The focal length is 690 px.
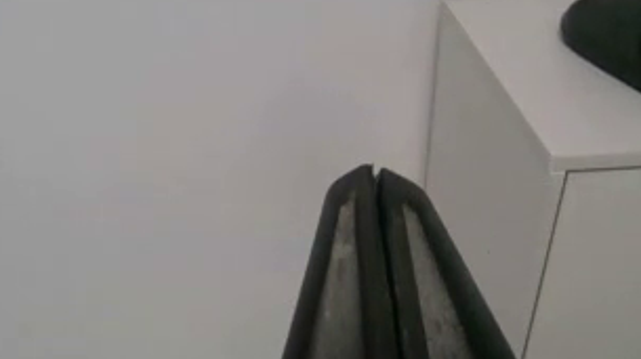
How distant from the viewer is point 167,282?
2.085 ft

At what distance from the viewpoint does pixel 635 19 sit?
1.244ft

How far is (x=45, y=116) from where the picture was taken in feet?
1.770

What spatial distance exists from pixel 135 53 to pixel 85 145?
0.091m

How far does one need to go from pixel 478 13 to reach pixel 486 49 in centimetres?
6.6

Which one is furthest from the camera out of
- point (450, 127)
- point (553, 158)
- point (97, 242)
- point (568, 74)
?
point (97, 242)

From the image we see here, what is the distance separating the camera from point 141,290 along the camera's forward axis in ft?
2.091

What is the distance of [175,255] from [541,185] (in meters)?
0.375

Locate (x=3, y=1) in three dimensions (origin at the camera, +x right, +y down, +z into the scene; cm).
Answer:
(-22.6, -12.6, 49.3)

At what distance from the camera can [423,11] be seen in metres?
0.528

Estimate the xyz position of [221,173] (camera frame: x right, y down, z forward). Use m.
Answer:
(-0.084, -0.005, 0.582)

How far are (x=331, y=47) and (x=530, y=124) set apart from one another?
22.4cm

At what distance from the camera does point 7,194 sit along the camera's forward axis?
57.1cm

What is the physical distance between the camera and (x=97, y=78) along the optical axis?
20.84 inches

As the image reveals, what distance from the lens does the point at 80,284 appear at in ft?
2.058

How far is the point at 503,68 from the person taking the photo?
40.6cm

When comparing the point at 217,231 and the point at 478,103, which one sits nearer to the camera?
the point at 478,103

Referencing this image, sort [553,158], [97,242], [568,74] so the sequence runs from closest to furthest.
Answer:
[553,158], [568,74], [97,242]

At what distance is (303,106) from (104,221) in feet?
0.664

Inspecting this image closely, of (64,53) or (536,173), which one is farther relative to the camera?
(64,53)

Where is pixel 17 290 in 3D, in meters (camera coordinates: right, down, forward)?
(-0.279, 0.103, 0.623)

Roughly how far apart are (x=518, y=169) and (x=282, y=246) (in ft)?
0.986
